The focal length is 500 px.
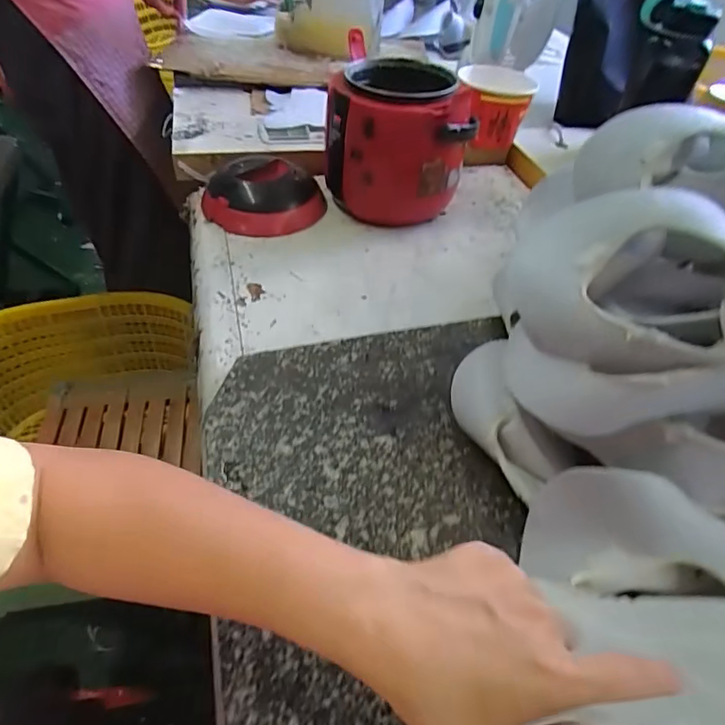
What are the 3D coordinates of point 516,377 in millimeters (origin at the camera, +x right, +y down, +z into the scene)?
(119, 12, 384)

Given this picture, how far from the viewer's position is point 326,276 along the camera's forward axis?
58.9cm

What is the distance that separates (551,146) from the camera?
0.83 meters

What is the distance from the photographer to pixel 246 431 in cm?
41.5

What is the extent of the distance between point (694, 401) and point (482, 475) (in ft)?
0.52

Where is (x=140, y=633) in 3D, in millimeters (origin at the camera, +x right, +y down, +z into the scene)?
(-349, 427, 782)

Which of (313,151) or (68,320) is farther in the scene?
(68,320)

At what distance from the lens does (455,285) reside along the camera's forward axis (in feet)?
1.93

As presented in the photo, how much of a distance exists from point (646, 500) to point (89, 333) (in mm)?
1202

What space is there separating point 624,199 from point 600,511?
22.3 centimetres

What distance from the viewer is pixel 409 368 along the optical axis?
18.54 inches

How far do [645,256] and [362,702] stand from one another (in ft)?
1.13

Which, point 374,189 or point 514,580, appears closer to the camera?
point 514,580

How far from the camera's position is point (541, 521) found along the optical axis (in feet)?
1.13

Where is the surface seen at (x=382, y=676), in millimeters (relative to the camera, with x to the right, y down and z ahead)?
(8, 124, 196)

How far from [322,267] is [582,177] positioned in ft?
1.00

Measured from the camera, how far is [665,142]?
0.38 m

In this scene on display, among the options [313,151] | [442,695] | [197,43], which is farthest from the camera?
[197,43]

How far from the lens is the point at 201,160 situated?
0.72 metres

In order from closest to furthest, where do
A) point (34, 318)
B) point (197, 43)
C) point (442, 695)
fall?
point (442, 695), point (197, 43), point (34, 318)

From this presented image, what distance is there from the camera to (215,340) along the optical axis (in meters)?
0.51

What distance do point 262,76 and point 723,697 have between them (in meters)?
0.96

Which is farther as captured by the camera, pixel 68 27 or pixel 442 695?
pixel 68 27
